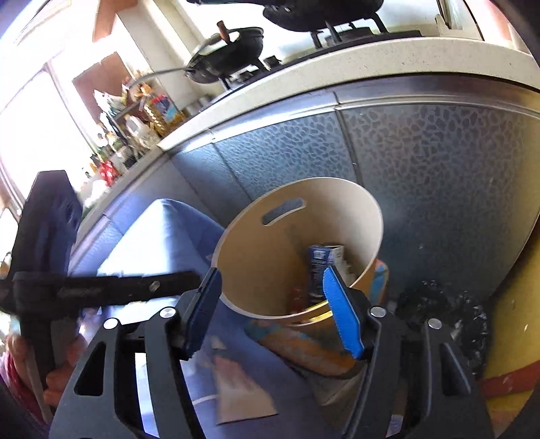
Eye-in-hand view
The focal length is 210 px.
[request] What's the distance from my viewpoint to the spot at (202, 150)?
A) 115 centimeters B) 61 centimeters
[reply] B)
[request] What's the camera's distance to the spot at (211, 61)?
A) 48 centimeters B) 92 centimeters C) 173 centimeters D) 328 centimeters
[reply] A)
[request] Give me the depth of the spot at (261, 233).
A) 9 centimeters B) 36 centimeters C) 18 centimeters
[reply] B)
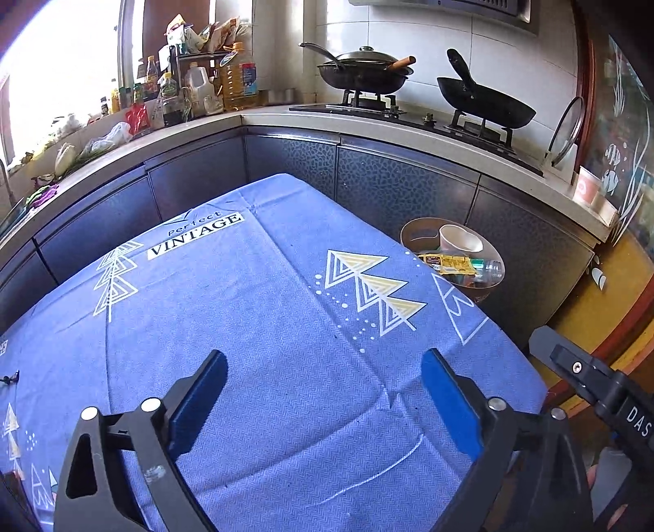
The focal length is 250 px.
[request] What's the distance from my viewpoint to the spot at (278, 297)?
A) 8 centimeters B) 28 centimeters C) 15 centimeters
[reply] B)
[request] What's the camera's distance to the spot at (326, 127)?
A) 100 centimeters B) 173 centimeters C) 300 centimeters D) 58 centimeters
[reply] D)
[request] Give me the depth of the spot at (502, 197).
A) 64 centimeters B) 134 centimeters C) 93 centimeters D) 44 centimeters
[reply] D)
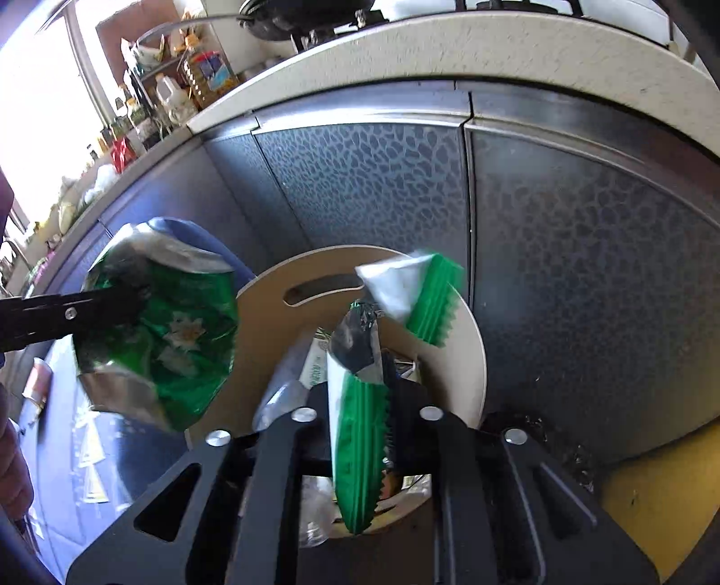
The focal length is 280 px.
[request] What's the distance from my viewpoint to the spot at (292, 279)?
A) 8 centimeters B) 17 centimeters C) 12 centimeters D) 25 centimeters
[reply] D)
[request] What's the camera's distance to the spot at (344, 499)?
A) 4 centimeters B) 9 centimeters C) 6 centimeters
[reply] C)
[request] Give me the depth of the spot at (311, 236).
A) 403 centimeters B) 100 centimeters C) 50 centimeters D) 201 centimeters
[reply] C)
